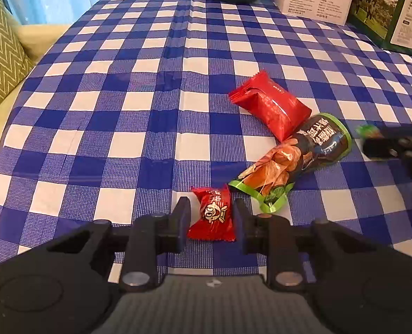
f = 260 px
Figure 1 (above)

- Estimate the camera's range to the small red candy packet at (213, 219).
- roughly 148 mm
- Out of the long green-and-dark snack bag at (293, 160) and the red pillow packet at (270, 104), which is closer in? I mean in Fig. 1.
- the long green-and-dark snack bag
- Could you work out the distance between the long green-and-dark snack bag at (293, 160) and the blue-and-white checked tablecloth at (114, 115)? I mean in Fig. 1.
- roughly 158 mm
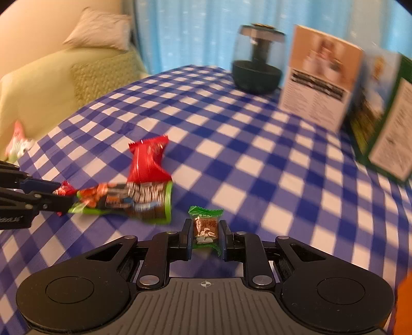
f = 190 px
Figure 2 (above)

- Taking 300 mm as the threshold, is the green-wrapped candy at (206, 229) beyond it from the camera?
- no
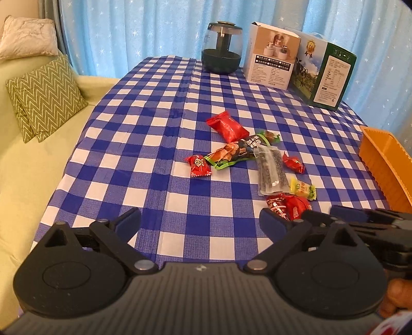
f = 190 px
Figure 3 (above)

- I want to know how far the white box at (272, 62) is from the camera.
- roughly 478 mm
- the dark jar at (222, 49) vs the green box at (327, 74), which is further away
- the dark jar
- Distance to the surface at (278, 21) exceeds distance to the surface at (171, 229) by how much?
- roughly 332 mm
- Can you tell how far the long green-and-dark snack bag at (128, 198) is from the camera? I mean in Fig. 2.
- roughly 169 mm
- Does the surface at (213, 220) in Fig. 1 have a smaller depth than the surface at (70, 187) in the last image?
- yes
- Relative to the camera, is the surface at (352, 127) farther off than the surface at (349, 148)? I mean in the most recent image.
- yes
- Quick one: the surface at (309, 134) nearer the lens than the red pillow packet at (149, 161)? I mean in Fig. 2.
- no
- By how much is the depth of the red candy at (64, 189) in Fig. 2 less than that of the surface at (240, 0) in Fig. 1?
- 234 mm
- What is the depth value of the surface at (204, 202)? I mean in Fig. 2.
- roughly 192 mm
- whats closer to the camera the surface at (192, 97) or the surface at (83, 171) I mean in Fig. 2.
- the surface at (83, 171)
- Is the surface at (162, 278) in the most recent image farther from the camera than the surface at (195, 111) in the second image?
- no
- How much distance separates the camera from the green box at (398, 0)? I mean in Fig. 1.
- roughly 273 mm
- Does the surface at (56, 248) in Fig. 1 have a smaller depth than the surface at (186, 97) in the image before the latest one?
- yes
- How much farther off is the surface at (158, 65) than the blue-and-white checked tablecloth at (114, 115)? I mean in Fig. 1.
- roughly 44 mm
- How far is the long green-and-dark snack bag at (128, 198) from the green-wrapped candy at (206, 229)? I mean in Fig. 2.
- roughly 84 mm
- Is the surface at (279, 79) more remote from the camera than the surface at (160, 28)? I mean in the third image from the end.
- no
